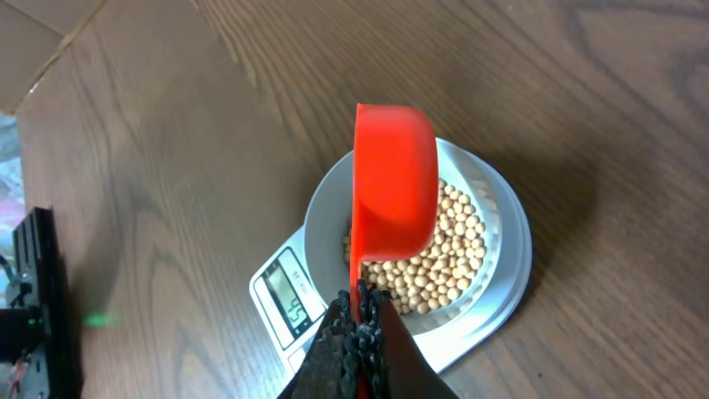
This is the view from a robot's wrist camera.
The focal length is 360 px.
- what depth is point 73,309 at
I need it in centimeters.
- 45.9 centimeters
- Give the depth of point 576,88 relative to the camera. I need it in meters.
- 0.262 meters
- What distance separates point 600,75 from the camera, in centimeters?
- 25.7 centimeters
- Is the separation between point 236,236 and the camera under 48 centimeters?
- Yes
